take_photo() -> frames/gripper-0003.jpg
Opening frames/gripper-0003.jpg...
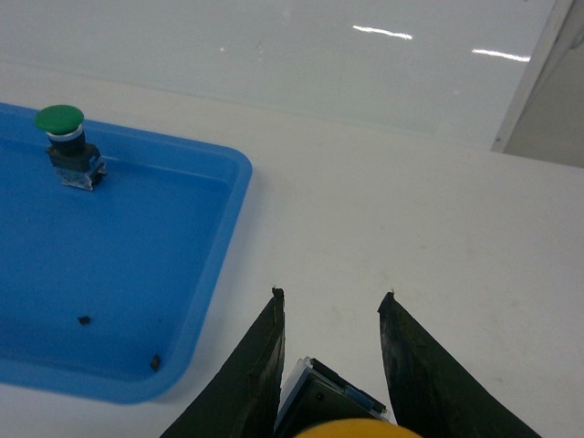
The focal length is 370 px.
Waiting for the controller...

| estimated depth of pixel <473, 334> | 12.8 inches |
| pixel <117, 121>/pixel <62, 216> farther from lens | pixel <117, 121> |
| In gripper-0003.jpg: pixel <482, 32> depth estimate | 18.4 inches |
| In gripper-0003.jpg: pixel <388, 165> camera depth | 18.6 inches |
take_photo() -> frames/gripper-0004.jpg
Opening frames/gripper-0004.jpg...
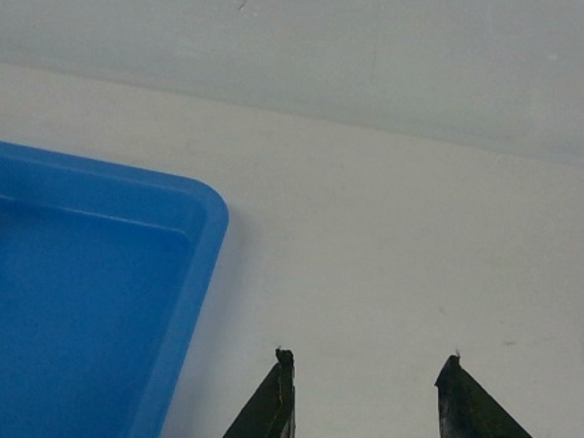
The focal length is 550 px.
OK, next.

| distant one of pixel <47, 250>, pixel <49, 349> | pixel <47, 250> |
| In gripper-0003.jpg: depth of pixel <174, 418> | 9.6 inches |
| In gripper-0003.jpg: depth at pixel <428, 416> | 2.8 inches |
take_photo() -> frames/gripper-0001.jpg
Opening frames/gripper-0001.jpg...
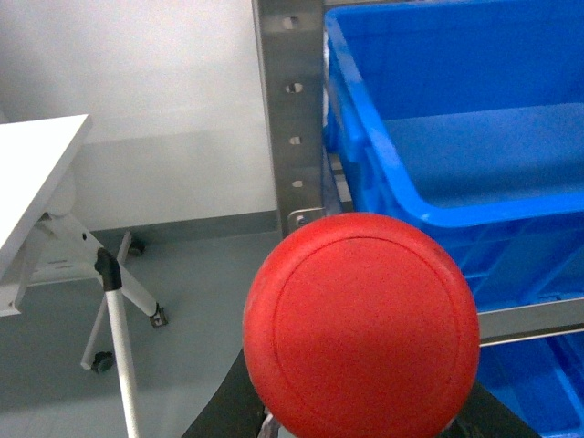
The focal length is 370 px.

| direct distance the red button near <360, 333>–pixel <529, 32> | 21.6 inches |
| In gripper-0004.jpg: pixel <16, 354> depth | 11.8 inches |
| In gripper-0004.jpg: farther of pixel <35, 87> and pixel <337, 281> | pixel <35, 87> |
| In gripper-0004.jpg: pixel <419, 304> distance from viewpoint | 14.1 inches |
